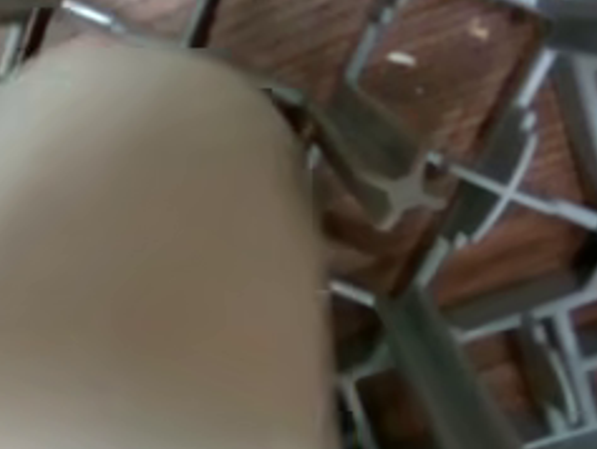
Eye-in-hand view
Q1. From the camera's point of view, is the spot at (394, 397) or the spot at (444, 419) farther away?
(a) the spot at (444, 419)
(b) the spot at (394, 397)
A1. b

Q2. 10 centimetres: is the spot at (356, 51) farther than that from the camera?
(a) No
(b) Yes
A2. b

Q3. What's the distance from my viewpoint to the spot at (170, 41)?
(a) 38 centimetres
(b) 20 centimetres
A3. b

